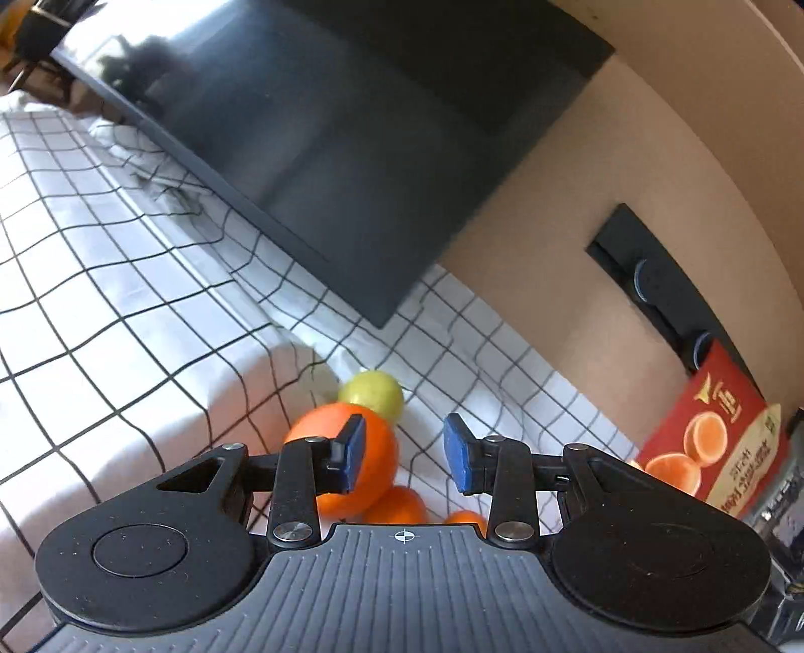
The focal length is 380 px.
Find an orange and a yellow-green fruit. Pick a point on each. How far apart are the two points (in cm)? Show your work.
Orange: at (381, 459), depth ≈ 20.2 cm
Yellow-green fruit: at (372, 389), depth ≈ 30.4 cm
Offset in the image plane ≈ 2.8 cm
Depth offset = 30.4 - 20.2 = 10.2 cm
Total distance = √(offset in the image plane² + depth offset²) = √(2.8² + 10.2²) = 10.6 cm
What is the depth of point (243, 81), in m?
0.29
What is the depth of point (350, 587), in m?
0.05
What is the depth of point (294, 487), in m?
0.08
